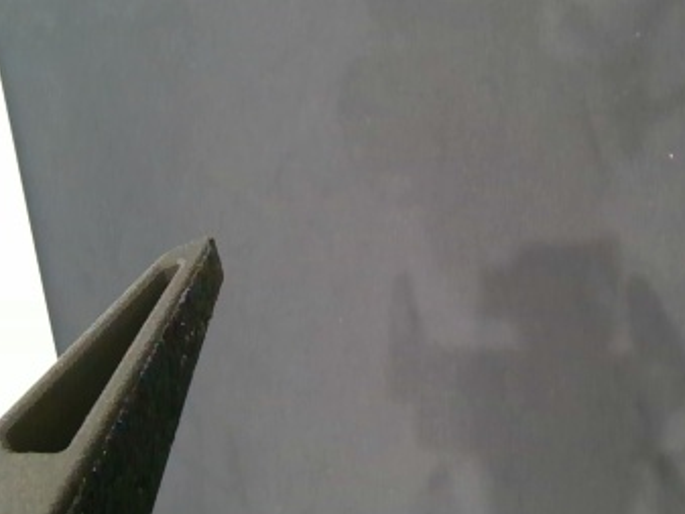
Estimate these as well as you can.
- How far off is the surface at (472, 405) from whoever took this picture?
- 30.2 centimetres
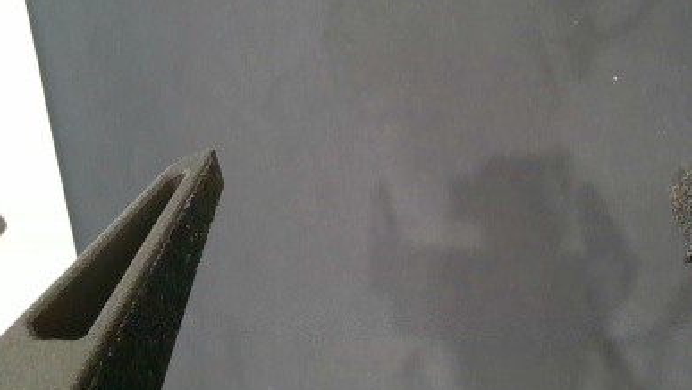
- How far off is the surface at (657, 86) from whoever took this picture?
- 26.9 centimetres
